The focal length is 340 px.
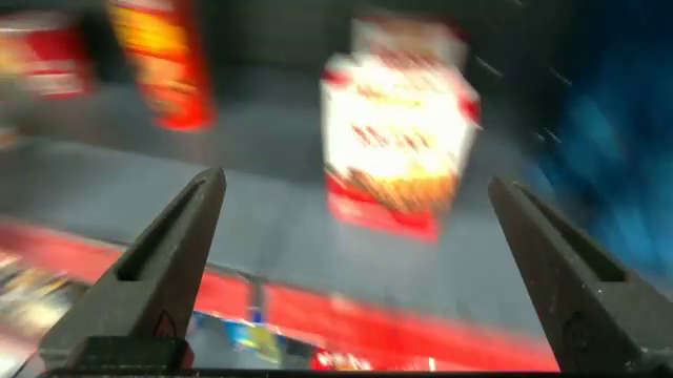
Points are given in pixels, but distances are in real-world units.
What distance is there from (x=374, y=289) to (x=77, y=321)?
254 millimetres

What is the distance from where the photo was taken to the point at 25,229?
335 millimetres

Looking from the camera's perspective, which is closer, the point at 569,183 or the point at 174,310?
the point at 174,310

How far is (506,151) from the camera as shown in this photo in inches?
16.75

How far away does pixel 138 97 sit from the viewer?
19.73 inches

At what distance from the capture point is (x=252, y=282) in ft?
1.008

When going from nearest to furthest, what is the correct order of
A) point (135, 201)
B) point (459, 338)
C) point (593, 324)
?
point (593, 324), point (459, 338), point (135, 201)

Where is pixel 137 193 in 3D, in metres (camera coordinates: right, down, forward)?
(-0.214, 0.006, 0.370)

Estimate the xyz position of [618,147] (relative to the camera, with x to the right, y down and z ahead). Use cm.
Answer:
(26.4, -3.8, 31.7)

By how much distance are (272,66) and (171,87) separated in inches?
6.82

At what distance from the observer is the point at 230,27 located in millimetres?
505

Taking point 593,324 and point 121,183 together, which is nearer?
point 593,324

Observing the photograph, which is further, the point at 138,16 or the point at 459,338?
the point at 138,16

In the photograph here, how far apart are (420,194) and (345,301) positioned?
112 mm

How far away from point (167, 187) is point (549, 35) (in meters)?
0.508

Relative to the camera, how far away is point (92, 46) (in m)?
0.572

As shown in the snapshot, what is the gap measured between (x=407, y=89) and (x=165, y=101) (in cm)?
32.2

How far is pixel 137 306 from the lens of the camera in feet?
0.228

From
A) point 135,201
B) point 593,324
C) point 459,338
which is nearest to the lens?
point 593,324

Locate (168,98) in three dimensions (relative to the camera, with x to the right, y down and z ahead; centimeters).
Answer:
(-20.8, -11.3, 42.8)

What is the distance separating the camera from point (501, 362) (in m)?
0.259

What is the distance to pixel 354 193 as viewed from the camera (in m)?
0.317

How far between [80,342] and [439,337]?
0.882 ft
